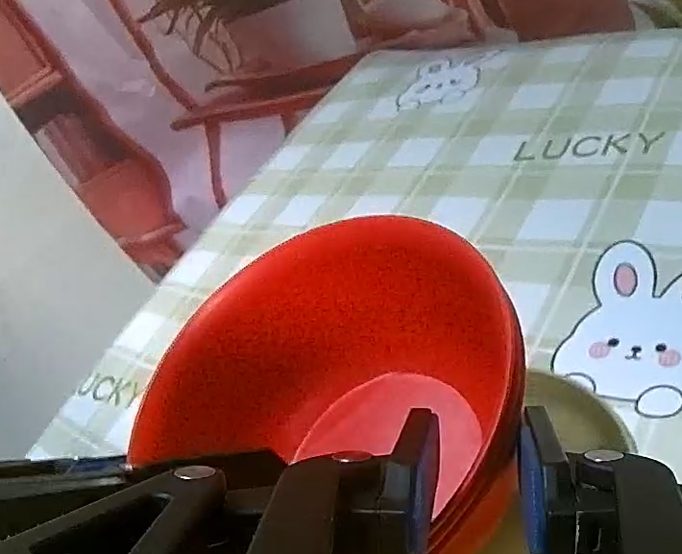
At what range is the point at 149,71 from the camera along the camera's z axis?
0.839m

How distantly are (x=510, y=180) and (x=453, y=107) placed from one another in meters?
0.124

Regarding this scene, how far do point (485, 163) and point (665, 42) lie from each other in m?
0.171

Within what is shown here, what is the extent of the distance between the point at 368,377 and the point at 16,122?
1.078 metres

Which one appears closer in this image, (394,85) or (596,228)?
(596,228)

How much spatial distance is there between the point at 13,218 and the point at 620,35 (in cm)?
101.6

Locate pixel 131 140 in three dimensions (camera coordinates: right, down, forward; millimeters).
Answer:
(-294, -183, 953)

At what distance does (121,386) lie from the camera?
1.534 feet

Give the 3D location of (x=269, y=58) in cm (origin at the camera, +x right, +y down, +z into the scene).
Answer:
(-8.5, -24.0, 77.0)

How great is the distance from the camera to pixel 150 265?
1162 mm

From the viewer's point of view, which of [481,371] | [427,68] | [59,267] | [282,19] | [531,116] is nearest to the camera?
[481,371]

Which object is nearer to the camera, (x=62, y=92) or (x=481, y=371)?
(x=481, y=371)

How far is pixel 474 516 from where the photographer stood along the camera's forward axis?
0.444 feet

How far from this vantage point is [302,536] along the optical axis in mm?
77

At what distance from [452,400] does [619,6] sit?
0.475 m

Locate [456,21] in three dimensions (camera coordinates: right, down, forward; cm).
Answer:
(10.3, -23.9, 63.7)

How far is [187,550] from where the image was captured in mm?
77

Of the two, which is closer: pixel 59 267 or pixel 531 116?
pixel 531 116

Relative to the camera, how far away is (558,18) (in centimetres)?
57.6

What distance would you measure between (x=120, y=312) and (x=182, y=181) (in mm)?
407

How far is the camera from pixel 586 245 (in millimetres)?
350

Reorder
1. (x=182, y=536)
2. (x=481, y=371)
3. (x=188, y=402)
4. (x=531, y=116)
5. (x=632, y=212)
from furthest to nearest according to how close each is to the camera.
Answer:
(x=531, y=116)
(x=632, y=212)
(x=188, y=402)
(x=481, y=371)
(x=182, y=536)

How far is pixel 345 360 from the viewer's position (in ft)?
0.697
